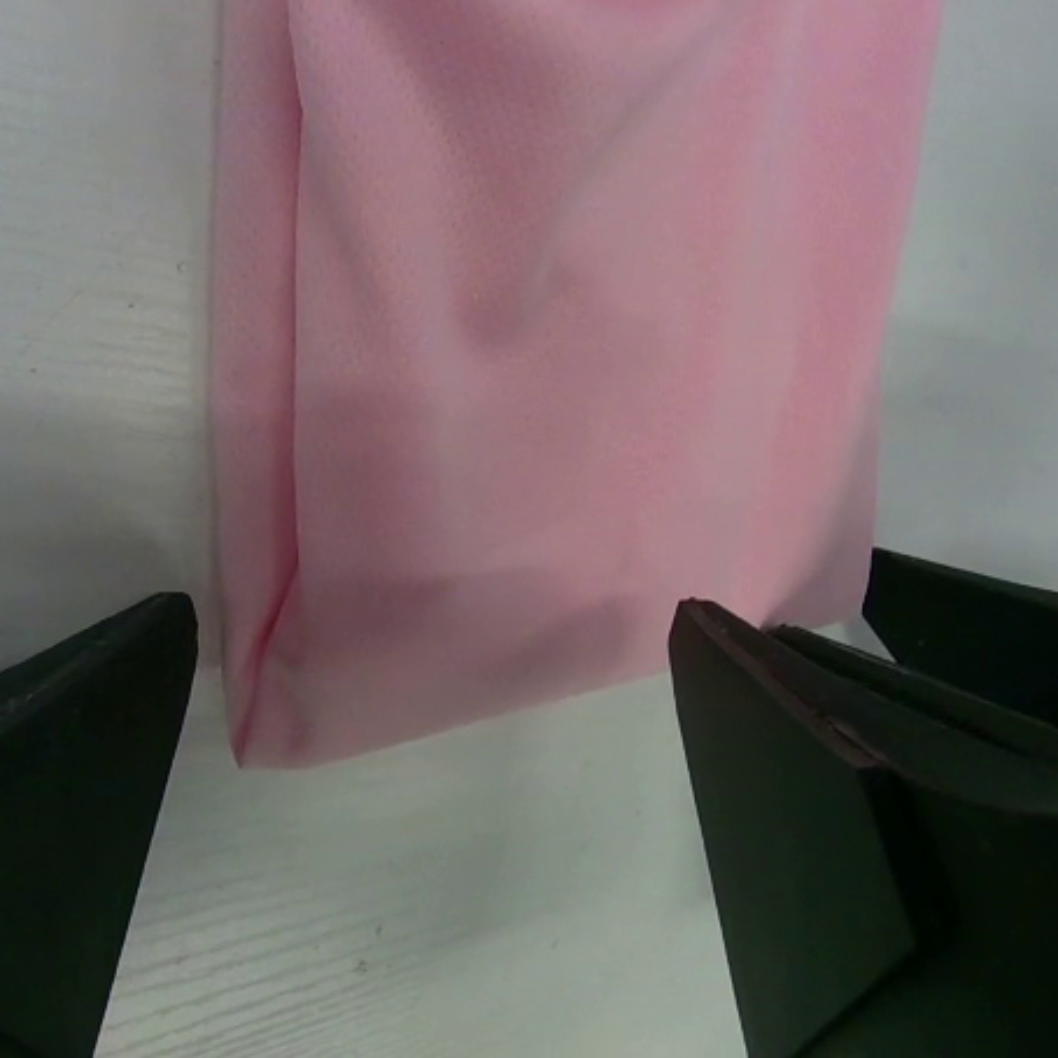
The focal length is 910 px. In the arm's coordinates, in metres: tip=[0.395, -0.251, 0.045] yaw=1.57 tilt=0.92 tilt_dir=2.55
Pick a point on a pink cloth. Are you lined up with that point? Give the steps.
Pink cloth: at (567, 196)
Where the gripper would land if it went straight down: (417, 612)
Offset right in the picture ≈ 0.022 m
Offset up in the picture ≈ 0.068 m
Picture right, in the arm's axes = (cos(yaw), sin(yaw)) = (cos(1.57), sin(1.57)) = (0.001, 1.000)
Picture up, in the arm's axes = (-sin(yaw), cos(yaw)) = (-1.000, 0.001)
Move = offset right * picture right + offset up * picture up = 0.022 * (0.001, 1.000) + 0.068 * (-1.000, 0.001) = (-0.068, 0.022) m
Target = tip + move = (0.395, -0.251) + (-0.068, 0.022) = (0.327, -0.229) m
Length of the move = sqrt((-0.068)^2 + 0.022^2) = 0.071 m
Lined up (within 0.02 m)? 0.071 >= 0.02, so no
